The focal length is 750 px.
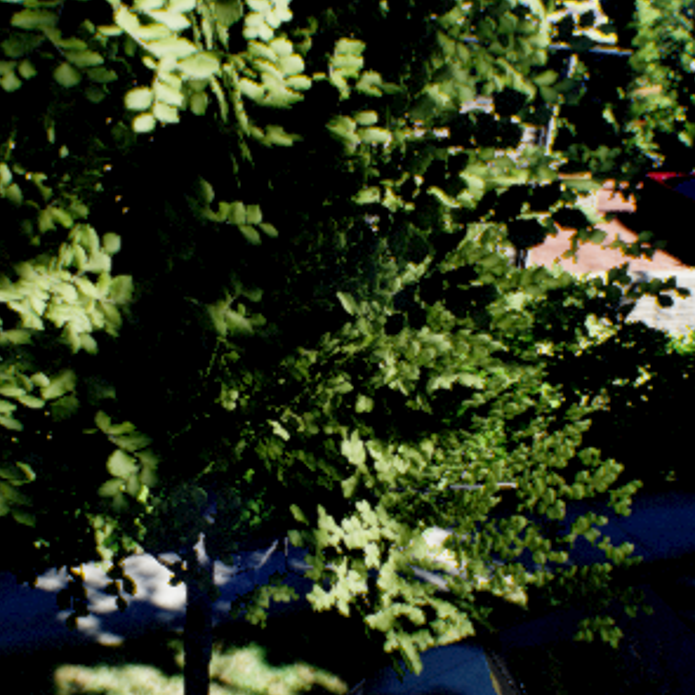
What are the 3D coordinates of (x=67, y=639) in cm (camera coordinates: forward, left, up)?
(571, 222, -231)

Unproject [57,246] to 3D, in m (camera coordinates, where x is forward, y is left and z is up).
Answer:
(2.18, 0.85, 0.29)

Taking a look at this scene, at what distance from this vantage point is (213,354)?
3.30 meters

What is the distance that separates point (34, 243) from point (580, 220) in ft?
4.65

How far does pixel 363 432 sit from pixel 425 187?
1.61 m

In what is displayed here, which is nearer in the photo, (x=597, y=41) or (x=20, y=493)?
(x=20, y=493)

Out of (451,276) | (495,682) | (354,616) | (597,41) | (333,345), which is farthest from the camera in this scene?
(597,41)

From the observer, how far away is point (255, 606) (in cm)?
331

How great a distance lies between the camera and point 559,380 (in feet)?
26.0

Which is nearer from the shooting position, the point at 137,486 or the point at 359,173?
the point at 137,486

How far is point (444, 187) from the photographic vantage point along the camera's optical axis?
7.22 feet

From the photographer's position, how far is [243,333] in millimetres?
2164

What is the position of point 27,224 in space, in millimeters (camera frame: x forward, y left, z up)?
(2023, 875, 330)

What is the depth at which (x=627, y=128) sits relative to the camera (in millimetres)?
33663

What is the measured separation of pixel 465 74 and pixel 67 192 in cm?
185

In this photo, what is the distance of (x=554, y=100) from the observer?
3272 millimetres

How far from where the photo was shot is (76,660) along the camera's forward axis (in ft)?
18.0

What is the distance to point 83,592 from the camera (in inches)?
96.6

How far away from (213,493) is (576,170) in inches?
99.9

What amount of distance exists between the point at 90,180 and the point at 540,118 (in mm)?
1185

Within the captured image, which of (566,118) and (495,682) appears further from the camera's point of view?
(566,118)

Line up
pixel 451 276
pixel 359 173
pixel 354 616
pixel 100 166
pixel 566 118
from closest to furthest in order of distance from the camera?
pixel 100 166, pixel 451 276, pixel 359 173, pixel 354 616, pixel 566 118

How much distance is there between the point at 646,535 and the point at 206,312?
710 cm
